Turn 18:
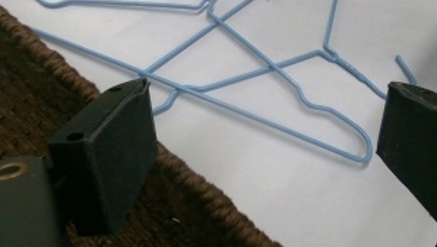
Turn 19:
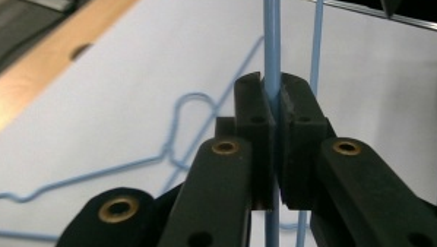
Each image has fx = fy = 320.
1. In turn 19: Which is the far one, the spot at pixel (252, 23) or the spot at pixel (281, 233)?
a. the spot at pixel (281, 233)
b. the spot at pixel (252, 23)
b
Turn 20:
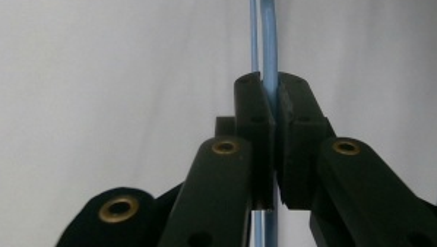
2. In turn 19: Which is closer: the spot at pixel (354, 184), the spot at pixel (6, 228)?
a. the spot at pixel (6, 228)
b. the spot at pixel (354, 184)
b
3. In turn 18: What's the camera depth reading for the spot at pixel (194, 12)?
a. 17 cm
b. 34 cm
b
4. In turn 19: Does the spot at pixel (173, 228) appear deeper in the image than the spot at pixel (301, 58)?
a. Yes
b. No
b
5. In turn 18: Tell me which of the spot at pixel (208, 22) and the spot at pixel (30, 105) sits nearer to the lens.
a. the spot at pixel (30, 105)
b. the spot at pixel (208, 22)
a
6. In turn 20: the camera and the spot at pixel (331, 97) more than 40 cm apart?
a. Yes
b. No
b
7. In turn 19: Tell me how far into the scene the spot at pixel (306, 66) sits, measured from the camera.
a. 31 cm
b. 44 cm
b
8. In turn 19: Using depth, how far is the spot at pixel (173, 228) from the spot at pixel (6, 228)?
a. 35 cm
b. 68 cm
a
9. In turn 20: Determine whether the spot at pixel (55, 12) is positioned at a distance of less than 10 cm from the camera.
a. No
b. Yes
a
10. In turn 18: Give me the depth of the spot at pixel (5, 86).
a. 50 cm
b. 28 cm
b
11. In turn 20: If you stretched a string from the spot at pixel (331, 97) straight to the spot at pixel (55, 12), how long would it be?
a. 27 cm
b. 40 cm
a
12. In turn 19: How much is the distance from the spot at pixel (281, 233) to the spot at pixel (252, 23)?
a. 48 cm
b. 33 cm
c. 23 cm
b
